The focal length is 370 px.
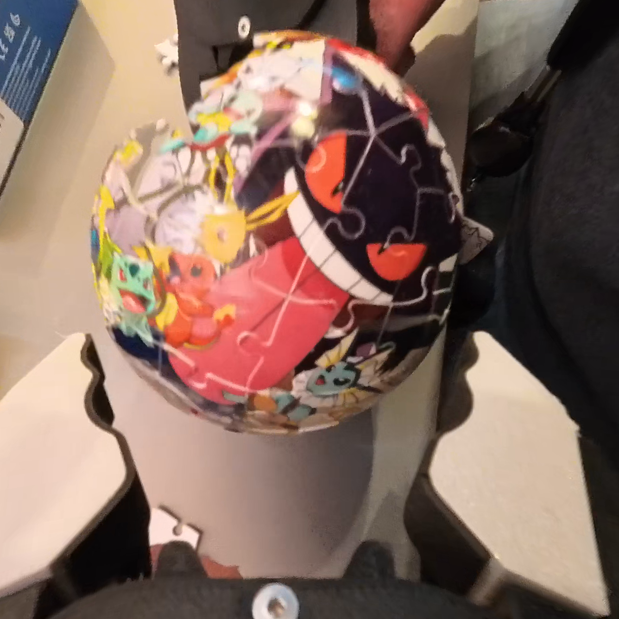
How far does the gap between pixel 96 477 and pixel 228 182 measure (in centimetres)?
6.5

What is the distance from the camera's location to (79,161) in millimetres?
241

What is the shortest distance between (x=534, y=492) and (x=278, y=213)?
73 mm

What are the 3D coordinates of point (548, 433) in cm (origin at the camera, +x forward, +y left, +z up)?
(8.2, -5.1, -2.7)

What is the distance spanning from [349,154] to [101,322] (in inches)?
7.31

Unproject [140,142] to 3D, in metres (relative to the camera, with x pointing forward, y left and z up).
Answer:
(0.094, 0.042, 0.040)

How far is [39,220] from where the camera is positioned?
228 mm

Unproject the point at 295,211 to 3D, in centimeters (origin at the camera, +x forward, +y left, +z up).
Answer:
(8.2, 0.4, 2.0)

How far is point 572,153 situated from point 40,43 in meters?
0.316

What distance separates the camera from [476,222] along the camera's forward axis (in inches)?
10.36

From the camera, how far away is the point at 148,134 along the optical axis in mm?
94

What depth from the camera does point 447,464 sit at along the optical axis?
0.073 m

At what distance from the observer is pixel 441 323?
112 millimetres

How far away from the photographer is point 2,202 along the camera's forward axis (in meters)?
0.231

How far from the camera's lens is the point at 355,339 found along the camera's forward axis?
0.090 m

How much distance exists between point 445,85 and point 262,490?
27.1 centimetres

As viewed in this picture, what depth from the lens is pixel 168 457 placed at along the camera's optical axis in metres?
0.189

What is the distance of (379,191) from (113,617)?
8.8 cm
